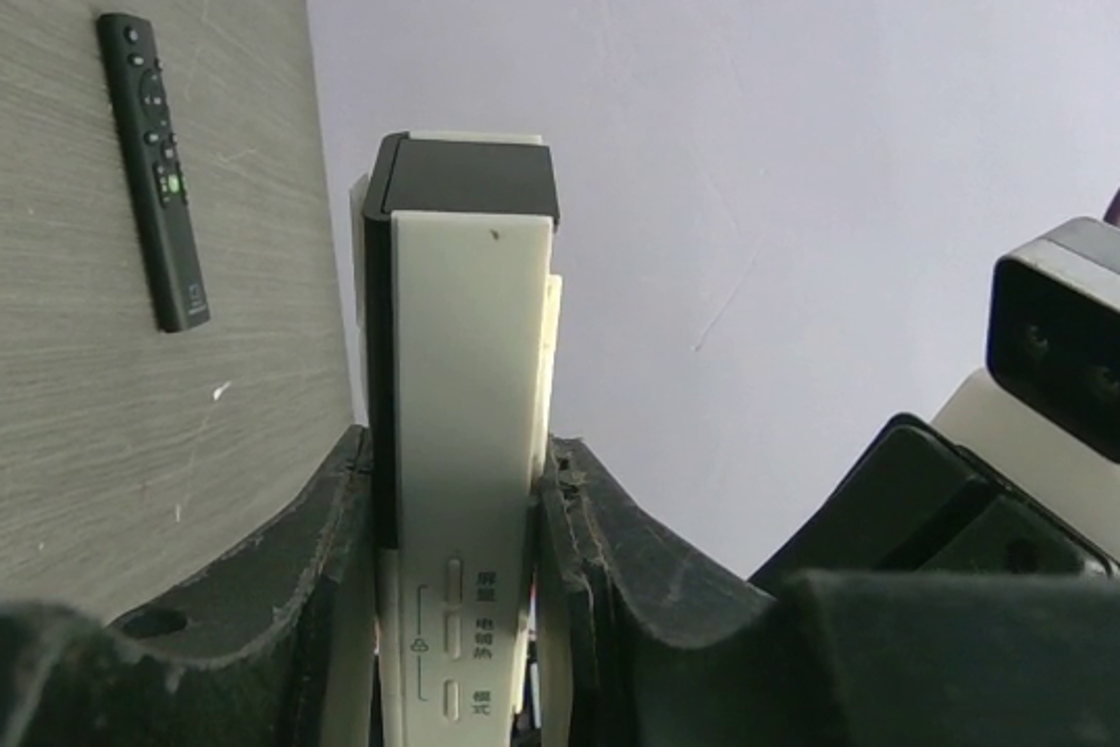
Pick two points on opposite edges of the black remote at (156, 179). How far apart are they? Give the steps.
True size ≈ 14.9 cm
Opposite edges: (122, 15), (187, 327)
Size in pixels = √((187 − 122)² + (327 − 15)²) = 319 px
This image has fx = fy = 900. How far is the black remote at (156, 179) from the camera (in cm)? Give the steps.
Distance = focal length × true size ÷ size in pixels = 900 × 14.9 ÷ 319 = 42.0 cm
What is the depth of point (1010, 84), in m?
0.770
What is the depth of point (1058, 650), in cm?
3.3
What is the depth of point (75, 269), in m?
0.374
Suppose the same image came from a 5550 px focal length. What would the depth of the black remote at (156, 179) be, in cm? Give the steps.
Distance = focal length × true size ÷ size in pixels = 5550 × 14.9 ÷ 319 = 259.2 cm
